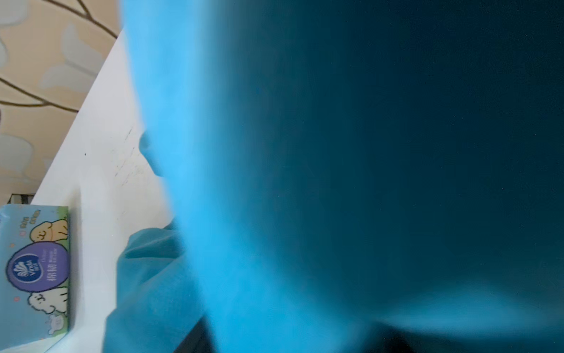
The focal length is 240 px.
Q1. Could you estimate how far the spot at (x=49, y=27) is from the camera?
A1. 345mm

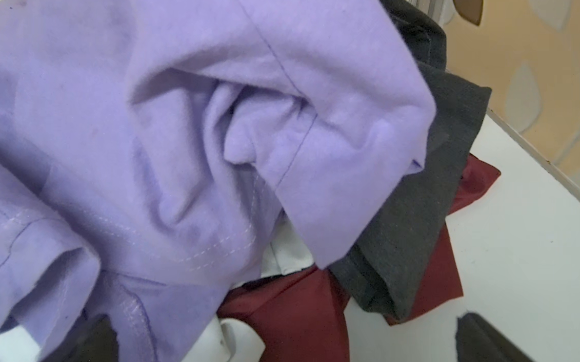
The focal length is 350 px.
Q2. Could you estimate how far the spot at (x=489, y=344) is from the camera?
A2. 86mm

